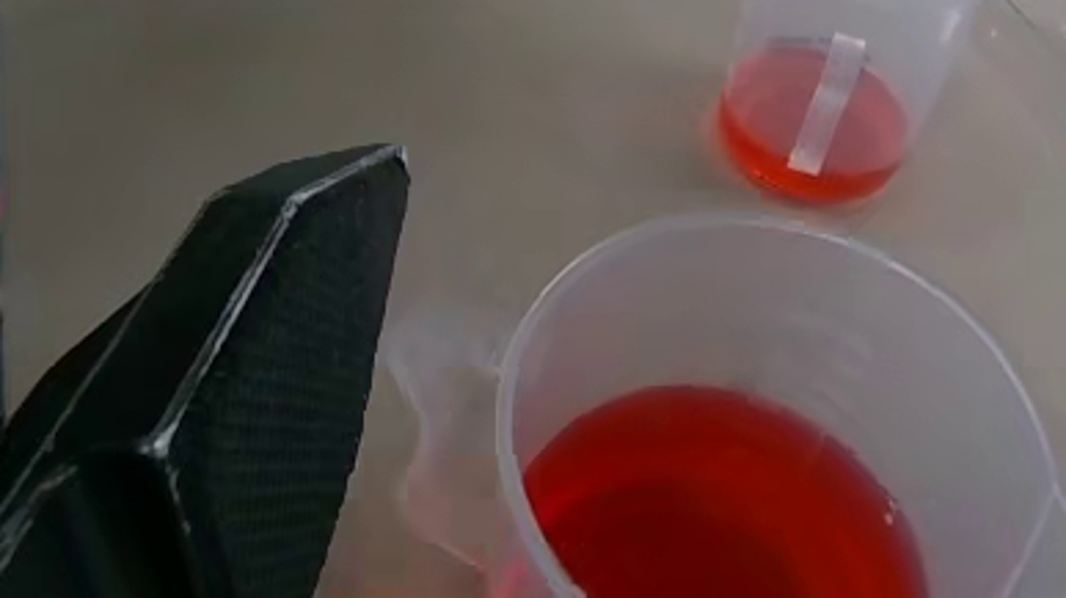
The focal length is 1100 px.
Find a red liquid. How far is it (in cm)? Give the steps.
Pixel: (767, 97)
Endpoints: (725, 91), (898, 163)
Size in pixels = √((898 - 725)² + (163 - 91)²) = 187 px
Physical size ≈ 5.8 cm
Depth = focal length × physical size / size in pixels = 1100 × 5.8 / 187 = 34.1 cm
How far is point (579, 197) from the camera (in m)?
0.32
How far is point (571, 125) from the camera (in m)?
0.34
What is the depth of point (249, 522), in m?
0.07
